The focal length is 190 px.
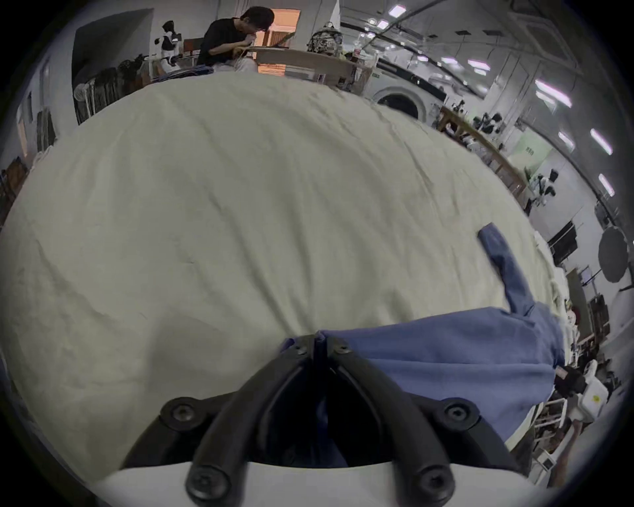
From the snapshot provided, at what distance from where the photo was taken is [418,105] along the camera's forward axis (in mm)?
978

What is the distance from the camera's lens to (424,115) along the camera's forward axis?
103.3 cm

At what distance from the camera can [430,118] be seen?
1041mm
